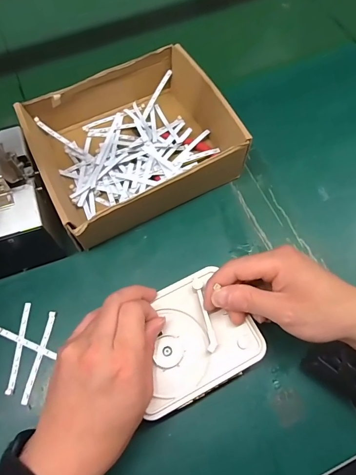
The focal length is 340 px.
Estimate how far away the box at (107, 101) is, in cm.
40.3
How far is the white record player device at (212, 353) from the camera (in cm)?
30.6
